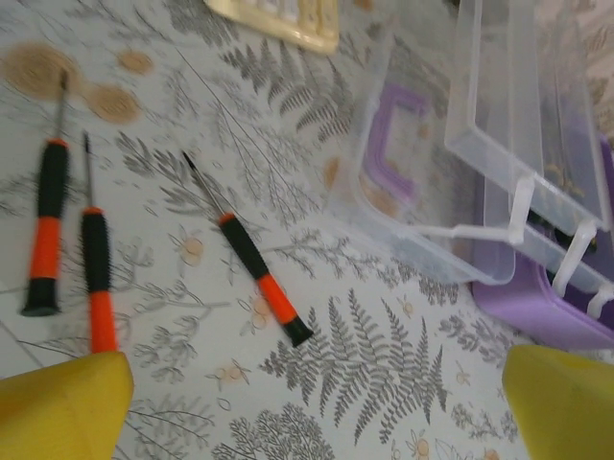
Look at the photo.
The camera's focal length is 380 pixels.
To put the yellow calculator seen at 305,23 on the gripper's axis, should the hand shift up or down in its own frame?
up

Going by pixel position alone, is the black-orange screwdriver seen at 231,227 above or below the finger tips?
above

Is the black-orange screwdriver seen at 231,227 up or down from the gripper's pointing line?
down

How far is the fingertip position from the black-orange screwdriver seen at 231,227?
15.6cm

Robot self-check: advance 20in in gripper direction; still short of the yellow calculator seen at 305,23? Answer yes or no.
no

